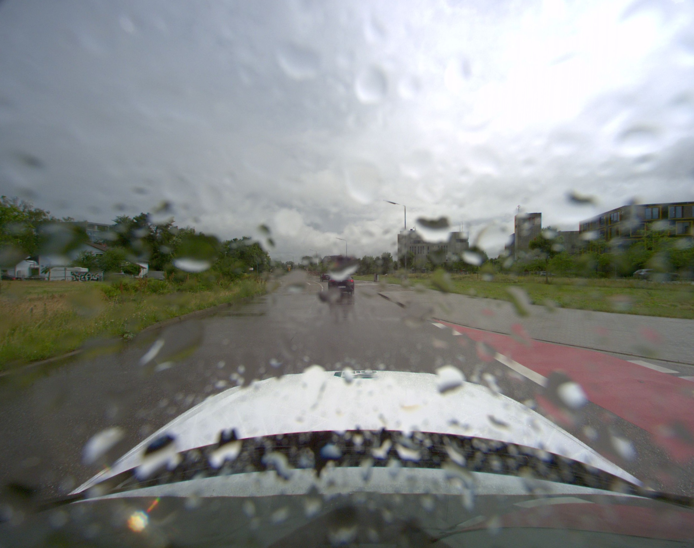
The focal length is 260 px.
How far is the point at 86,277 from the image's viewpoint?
3826cm

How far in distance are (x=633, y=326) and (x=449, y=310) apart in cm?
462

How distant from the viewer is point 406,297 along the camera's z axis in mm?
14303

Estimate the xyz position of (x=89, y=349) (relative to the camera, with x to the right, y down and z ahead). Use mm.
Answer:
(-5648, 1635, 5589)

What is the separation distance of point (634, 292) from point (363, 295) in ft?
53.2

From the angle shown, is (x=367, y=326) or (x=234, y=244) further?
(x=234, y=244)

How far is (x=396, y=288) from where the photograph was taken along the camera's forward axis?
20830mm

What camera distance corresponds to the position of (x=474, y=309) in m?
9.51

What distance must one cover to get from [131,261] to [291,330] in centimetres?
6207

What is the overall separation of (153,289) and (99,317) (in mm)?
7770

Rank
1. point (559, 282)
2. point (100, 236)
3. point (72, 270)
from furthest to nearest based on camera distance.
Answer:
point (100, 236), point (72, 270), point (559, 282)

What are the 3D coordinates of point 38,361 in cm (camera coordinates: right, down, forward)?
(-574, 161, 476)

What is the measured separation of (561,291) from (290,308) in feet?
57.9

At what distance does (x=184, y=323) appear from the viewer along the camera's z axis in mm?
9172

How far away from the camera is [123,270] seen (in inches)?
1977

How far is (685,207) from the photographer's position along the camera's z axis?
5468cm

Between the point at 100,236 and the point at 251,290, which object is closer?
the point at 251,290

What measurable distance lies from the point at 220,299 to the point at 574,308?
48.2 ft

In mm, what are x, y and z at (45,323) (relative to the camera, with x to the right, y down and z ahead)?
(-7543, 1230, 6388)

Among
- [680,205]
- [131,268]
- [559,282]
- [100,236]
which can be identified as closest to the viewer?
[559,282]

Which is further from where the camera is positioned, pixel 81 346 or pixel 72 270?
pixel 72 270

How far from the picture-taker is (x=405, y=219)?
1079 inches

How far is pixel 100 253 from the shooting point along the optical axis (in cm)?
5164
